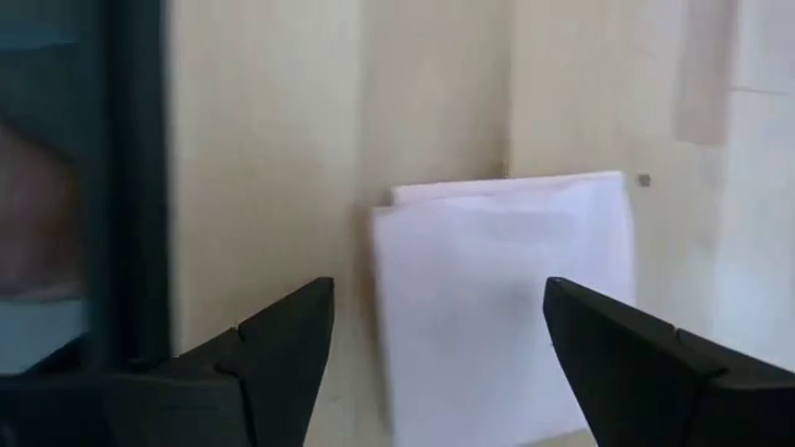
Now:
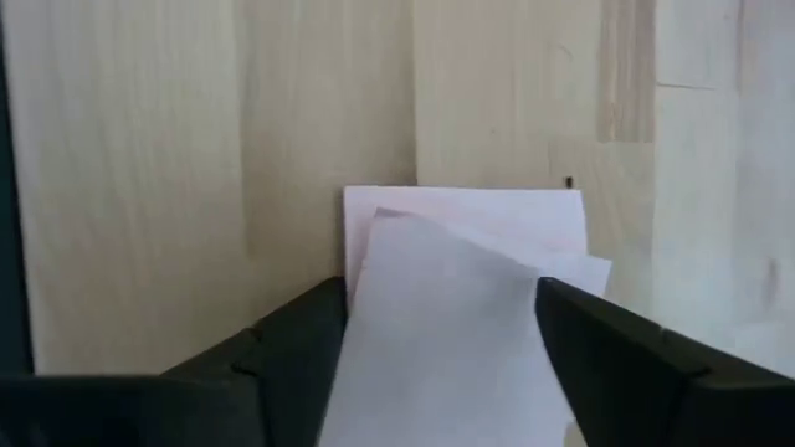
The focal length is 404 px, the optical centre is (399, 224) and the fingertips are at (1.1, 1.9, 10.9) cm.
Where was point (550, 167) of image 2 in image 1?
[629, 164]
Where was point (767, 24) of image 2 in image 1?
out of view
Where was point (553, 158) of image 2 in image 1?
[632, 157]
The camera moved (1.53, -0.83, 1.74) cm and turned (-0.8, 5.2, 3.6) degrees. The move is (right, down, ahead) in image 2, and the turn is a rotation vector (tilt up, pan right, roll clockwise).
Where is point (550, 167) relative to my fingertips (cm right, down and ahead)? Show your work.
Same point in image 1: (629, 164)
Lens distortion: small
With the camera's turn undone = (629, 164) rotated by (0.8, -5.2, -3.6) degrees = (579, 148)
Disparity in x = 579 − 550 = 29 px
Pixels from centre = 579 − 399 = 180 px
Depth = (focal length × move right − pixels from centre × move ahead) ÷ disparity = (404 × 1.53 − 180 × 1.74) ÷ 29 = (618.12 − 313.2) ÷ 29 = 304.92 ÷ 29 = 10.5 cm
Right of the camera = (x − centre x) × depth ÷ focal length = (550 − 399) × 10.5 ÷ 404 = 3.9 cm
Down from the camera = (y − centre y) × depth ÷ focal length = (167 − 224) × 10.5 ÷ 404 = -1.5 cm
Offset = (right, down, depth) − fingertips = (3.9, -1.5, 10.5) − (1.1, 1.9, 10.9) = (2.8, -3.4, -0.4) cm
If I closed now, would that point be between the fingertips? no
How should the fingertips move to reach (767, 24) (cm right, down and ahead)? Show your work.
Same point in image 1: out of view, so can't triangulate
Depth by eye ≈ 13.8 cm
Right of the camera = (x − centre x) × depth ÷ focal length = (767 − 399) × 13.8 ÷ 404 = 12.6 cm
Down from the camera = (y − centre y) × depth ÷ focal length = (24 − 224) × 13.8 ÷ 404 = -6.8 cm
Offset = (right, down, depth) − fingertips = (12.6, -6.8, 13.8) − (1.1, 1.9, 10.9) = (11.5, -8.7, 2.9) cm
If I closed now, would that point be between the fingertips? no
